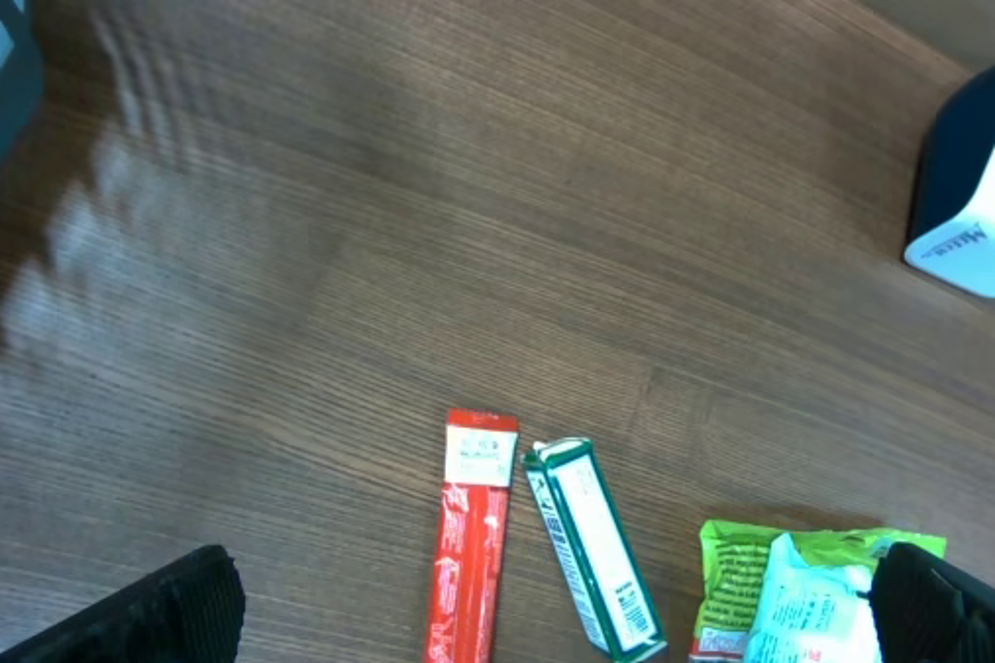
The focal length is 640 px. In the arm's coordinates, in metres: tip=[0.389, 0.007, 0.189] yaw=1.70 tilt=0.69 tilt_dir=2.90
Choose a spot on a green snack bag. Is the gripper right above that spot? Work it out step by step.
Green snack bag: at (736, 542)
Spot straight below the gripper: (428, 506)
Gap right in the picture ~ 0.145 m
Gap up in the picture ~ -0.017 m
Picture right, in the arm's axes = (cos(yaw), sin(yaw)) = (cos(1.70), sin(1.70)) = (-0.129, 0.992)
Picture up, in the arm's axes = (-sin(yaw), cos(yaw)) = (-0.992, -0.129)
Move = gap right * picture right + gap up * picture up = 0.145 * (-0.129, 0.992) + (-0.017) * (-0.992, -0.129) = (-0.002, 0.146) m
New position = tip + move = (0.389, 0.007) + (-0.002, 0.146) = (0.387, 0.153) m
Distance to move = sqrt((-0.002)**2 + 0.146**2) = 0.146 m
Lined up (within 0.02 m)? 0.146 >= 0.02, so no
